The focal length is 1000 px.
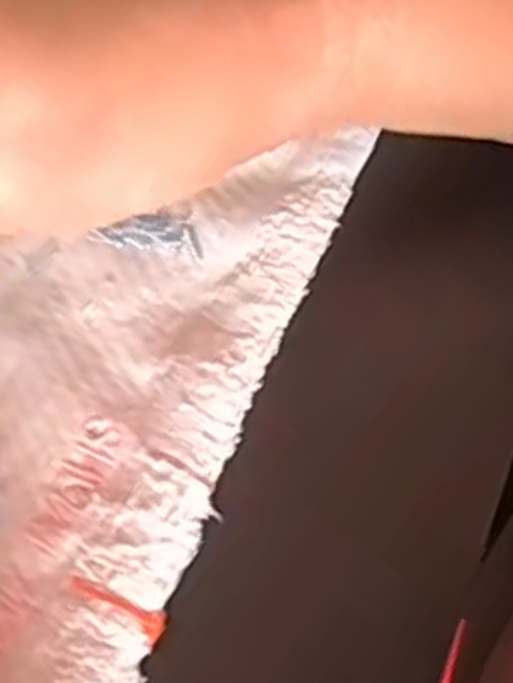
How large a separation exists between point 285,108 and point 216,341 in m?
0.099

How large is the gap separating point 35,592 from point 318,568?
0.146m

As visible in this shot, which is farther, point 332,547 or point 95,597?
point 332,547

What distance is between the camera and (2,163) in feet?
0.585

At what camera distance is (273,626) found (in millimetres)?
382

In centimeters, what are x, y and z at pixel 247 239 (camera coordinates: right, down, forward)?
(-0.3, -3.1, 29.9)

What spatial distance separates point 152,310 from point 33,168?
11.8cm

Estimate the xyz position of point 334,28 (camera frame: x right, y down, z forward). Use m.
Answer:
(0.016, -0.064, 0.200)

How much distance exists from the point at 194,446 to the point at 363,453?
0.443 ft

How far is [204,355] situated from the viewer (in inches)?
11.29

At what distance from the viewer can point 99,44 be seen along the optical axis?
0.180 metres

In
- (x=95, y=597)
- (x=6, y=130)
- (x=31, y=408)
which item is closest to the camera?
(x=6, y=130)

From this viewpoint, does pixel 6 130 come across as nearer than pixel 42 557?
Yes

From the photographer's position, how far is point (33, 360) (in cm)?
29.4

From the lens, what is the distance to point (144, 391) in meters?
0.284

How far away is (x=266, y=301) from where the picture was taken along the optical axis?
0.291 meters

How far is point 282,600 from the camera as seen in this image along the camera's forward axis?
38.6 centimetres

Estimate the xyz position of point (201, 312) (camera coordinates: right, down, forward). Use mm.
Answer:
(-16, -9, 294)

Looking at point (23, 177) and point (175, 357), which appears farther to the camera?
point (175, 357)

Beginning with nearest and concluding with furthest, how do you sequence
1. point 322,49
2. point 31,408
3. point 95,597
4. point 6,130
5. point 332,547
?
point 6,130 → point 322,49 → point 95,597 → point 31,408 → point 332,547

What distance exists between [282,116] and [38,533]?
135 millimetres

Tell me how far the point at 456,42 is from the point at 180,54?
6.5 centimetres

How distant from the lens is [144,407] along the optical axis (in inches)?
11.06
